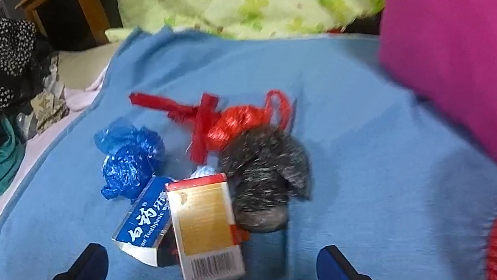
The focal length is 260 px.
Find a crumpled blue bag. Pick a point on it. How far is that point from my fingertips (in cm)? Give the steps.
Where the fingertips would meet: at (212, 241), depth ≈ 12.9 cm
Crumpled blue bag: at (127, 155), depth ≈ 30.6 cm
Ahead = object depth − fingertip depth = 30.6 − 12.9 = 17.7 cm
Right of the fingertips ≈ -10.1 cm
Down from the fingertips ≈ -5.4 cm
Distance = √(ahead² + right² + down²) = √(17.7² + (-10.1)² + (-5.4)²) = 21.1 cm
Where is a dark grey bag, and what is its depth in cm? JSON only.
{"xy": [263, 167], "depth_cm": 23.7}
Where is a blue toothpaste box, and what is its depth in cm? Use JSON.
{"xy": [145, 218], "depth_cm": 25.1}
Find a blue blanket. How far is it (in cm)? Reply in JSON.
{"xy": [354, 176], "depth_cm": 25.7}
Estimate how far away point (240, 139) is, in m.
0.27
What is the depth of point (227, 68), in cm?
53.5
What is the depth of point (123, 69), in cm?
62.1
